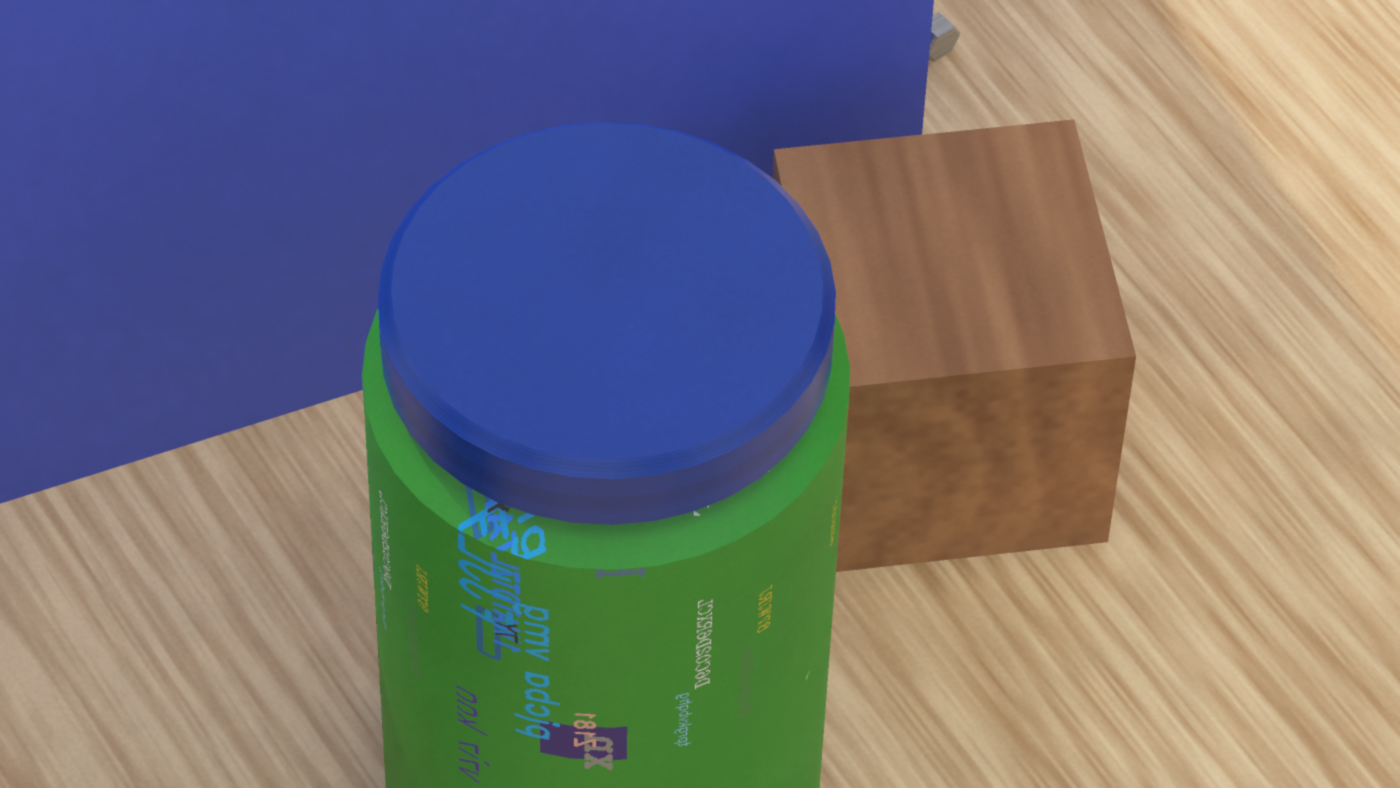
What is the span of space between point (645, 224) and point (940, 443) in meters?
0.134

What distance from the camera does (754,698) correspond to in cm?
72.6

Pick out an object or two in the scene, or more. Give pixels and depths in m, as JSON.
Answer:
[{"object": "block", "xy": [970, 341], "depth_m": 0.808}]

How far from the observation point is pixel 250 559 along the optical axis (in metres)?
0.843

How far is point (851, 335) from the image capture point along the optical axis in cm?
80.8

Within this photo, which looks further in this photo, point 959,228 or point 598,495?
point 959,228

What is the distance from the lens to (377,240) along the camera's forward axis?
0.836m

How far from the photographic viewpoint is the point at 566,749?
722 mm

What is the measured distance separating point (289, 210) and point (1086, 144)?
0.170 m

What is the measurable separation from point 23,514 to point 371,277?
0.249 feet

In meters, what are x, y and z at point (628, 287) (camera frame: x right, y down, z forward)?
(-0.010, -0.016, 0.691)

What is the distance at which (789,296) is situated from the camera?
0.691 meters

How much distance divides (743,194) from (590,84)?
12.9 cm

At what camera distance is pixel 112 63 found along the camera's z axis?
2.536 feet

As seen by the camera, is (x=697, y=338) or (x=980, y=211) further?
(x=980, y=211)

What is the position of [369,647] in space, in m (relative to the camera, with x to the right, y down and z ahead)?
(-0.058, 0.045, 0.832)

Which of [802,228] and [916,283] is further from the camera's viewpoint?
[916,283]

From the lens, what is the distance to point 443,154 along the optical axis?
2.706 ft
